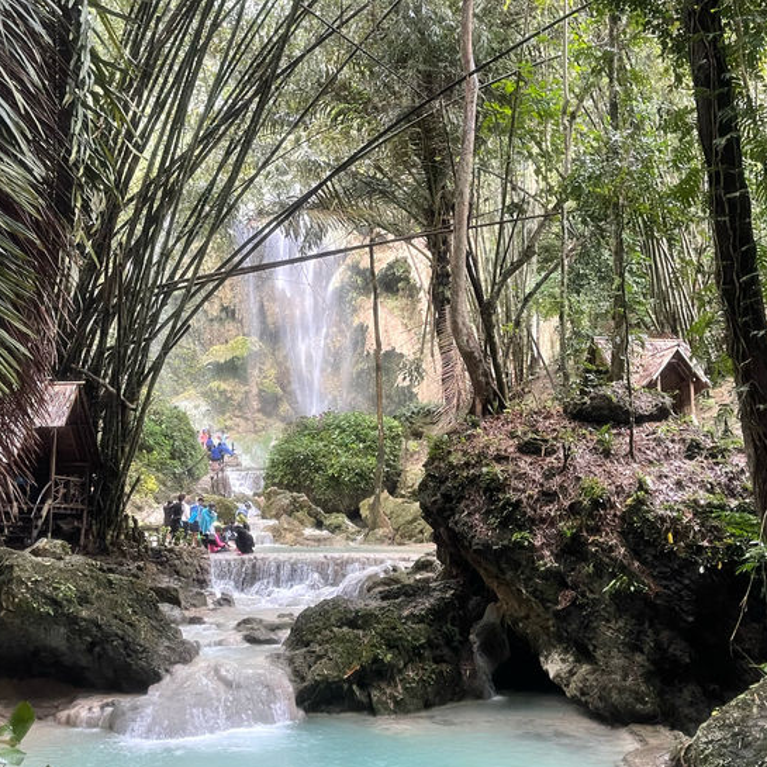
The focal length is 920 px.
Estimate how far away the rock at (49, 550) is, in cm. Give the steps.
Edges: (27, 548), (72, 552)
True span ≈ 35.5 cm
Span in pixels = sqrt((72 - 27)^2 + (552 - 548)^2) = 45 px
Distance = focal length * true span / span in pixels = 920 * 35.5 / 45 = 725.8 cm
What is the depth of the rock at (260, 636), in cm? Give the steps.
Edges: (241, 636), (280, 638)
True span ≈ 35.3 cm
Span in pixels = sqrt((280 - 241)^2 + (638 - 636)^2) = 39 px
Distance = focal length * true span / span in pixels = 920 * 35.3 / 39 = 832.7 cm
